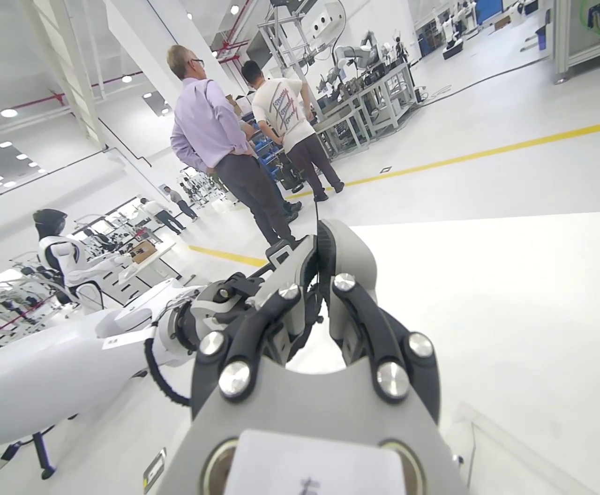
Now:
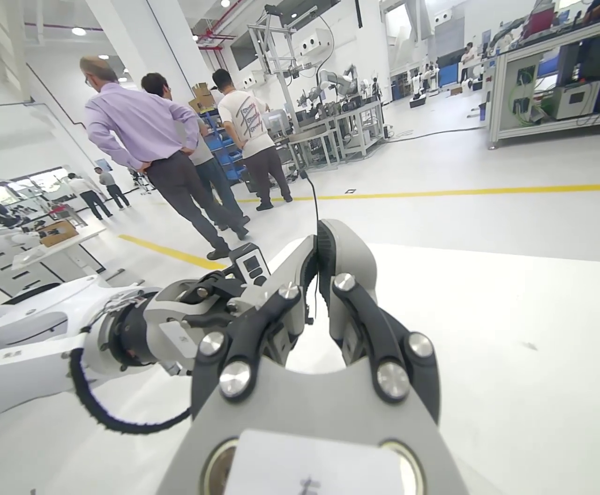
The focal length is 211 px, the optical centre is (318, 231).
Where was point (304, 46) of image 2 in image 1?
[316, 27]
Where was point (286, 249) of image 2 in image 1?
hidden
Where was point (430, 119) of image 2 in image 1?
[471, 66]
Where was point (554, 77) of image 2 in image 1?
out of view
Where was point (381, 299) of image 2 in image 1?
[427, 280]
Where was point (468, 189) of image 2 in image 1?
[532, 138]
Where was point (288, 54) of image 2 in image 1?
[300, 41]
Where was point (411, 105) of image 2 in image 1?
[445, 56]
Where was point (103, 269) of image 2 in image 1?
[180, 276]
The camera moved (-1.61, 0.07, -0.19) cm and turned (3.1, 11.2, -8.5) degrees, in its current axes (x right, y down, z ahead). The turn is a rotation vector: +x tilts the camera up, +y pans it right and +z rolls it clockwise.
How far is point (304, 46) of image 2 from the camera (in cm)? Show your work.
In image 1: (316, 27)
Lens distortion: small
Corrected for the turn = (316, 27) rotated by (-3.1, -11.2, 8.5) degrees = (304, 46)
Shift in x = 304 - 304 = 0 px, too small to triangulate
Estimated depth ~ 435.7 cm
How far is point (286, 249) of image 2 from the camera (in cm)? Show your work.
In image 1: hidden, so can't triangulate
Estimated depth ~ 64.8 cm
